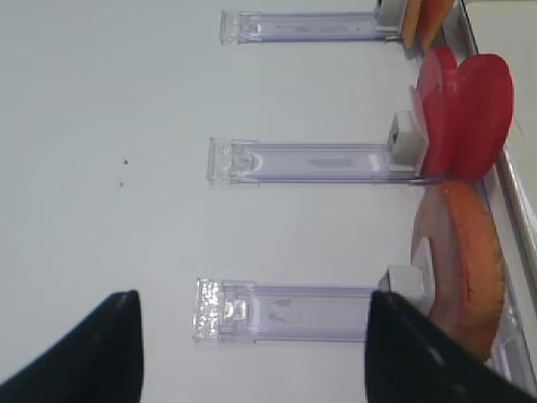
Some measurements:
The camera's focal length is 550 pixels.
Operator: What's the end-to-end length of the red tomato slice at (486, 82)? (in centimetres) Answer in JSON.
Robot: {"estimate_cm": 7.4}
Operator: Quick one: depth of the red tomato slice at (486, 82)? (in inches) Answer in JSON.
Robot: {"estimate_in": 12.9}
